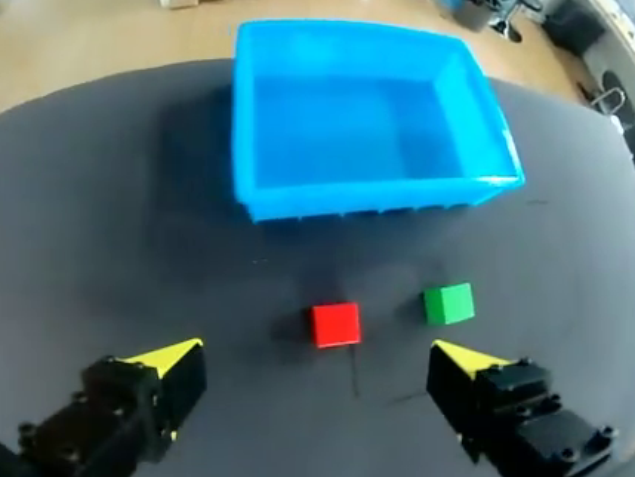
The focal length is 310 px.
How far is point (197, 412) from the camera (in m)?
0.203
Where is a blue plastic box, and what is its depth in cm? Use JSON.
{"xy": [358, 114], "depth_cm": 28.7}
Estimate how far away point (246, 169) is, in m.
0.184
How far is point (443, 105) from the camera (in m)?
0.306
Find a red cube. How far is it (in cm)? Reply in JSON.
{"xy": [336, 325], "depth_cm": 21.0}
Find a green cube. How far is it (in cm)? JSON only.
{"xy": [447, 305], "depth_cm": 22.4}
